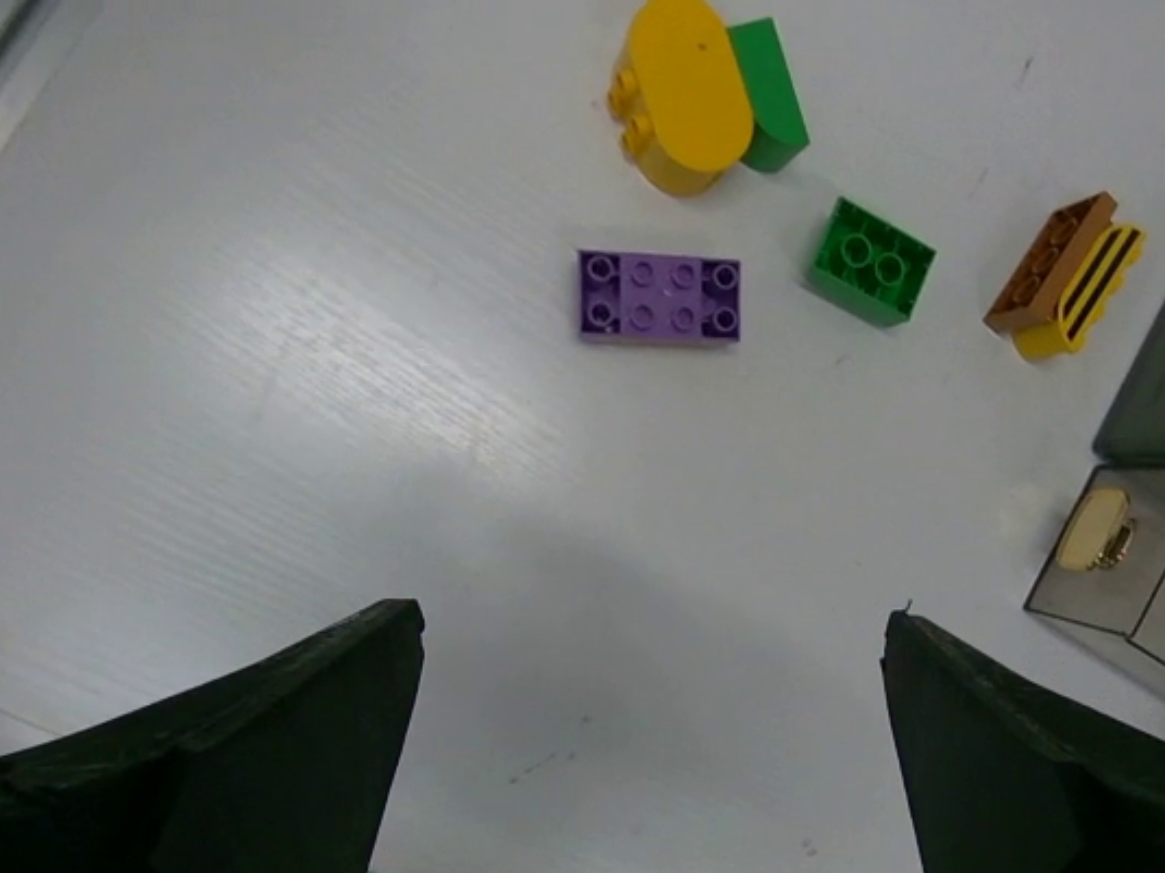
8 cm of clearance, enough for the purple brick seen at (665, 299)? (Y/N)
Y.
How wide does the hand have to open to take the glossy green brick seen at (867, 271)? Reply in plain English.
In reality, the glossy green brick seen at (867, 271) is 4.5 cm wide.
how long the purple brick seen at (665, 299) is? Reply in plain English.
In real life, the purple brick seen at (665, 299) is about 6.1 cm long.
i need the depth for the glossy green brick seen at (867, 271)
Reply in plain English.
The glossy green brick seen at (867, 271) sits 34.3 cm from the camera.
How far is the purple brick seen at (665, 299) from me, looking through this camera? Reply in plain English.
The estimated depth of the purple brick seen at (665, 299) from the camera is 32.1 cm.
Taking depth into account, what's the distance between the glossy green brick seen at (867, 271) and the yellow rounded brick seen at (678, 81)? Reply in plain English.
The glossy green brick seen at (867, 271) and the yellow rounded brick seen at (678, 81) are 10.2 cm apart.
